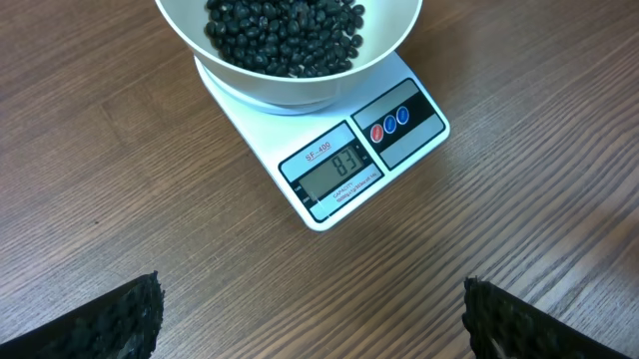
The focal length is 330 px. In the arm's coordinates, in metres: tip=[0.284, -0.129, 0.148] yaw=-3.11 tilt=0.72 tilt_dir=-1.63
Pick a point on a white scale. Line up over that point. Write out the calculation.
White scale: pixel (335, 151)
Where the gripper would land: (301, 277)
Error right in the picture: about 0.024 m
Error up in the picture: about 0.097 m
Picture right, in the arm's axes = (cos(yaw), sin(yaw)) = (cos(-3.11), sin(-3.11)) = (-1.000, -0.032)
Picture up, in the arm's axes = (-sin(yaw), cos(yaw)) = (0.032, -1.000)
Move = error right * picture right + error up * picture up = 0.024 * (-1.000, -0.032) + 0.097 * (0.032, -1.000) = (-0.021, -0.098) m
Target = tip + move = (0.284, -0.129) + (-0.021, -0.098) = (0.263, -0.227) m
Distance to move = sqrt((-0.021)^2 + (-0.098)^2) = 0.100 m
Lined up before the move (within 0.02 m)? 0.100 >= 0.02, so no
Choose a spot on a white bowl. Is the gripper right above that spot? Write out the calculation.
White bowl: pixel (391, 15)
Where the gripper would land: (301, 277)
Error right in the picture: about 0.057 m
Error up in the picture: about 0.181 m
Picture right, in the arm's axes = (cos(yaw), sin(yaw)) = (cos(-3.11), sin(-3.11)) = (-1.000, -0.032)
Picture up, in the arm's axes = (-sin(yaw), cos(yaw)) = (0.032, -1.000)
Move = error right * picture right + error up * picture up = 0.057 * (-1.000, -0.032) + 0.181 * (0.032, -1.000) = (-0.051, -0.183) m
Target = tip + move = (0.284, -0.129) + (-0.051, -0.183) = (0.233, -0.312) m
Distance to move = sqrt((-0.051)^2 + (-0.183)^2) = 0.190 m
Lined up (within 0.02 m)? 0.190 >= 0.02, so no
